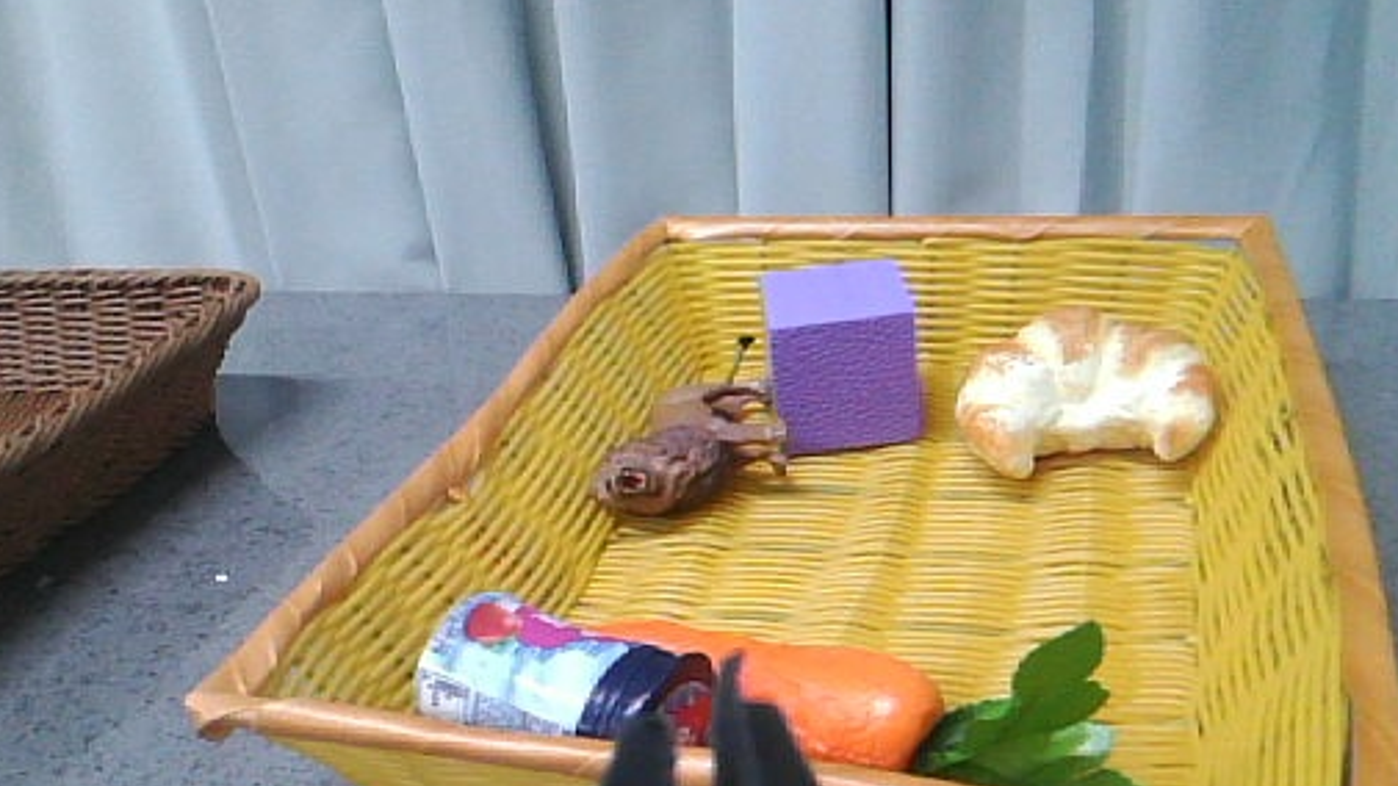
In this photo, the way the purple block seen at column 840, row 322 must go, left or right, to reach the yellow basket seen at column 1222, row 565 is right.
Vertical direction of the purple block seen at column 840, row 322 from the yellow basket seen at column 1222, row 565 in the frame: up
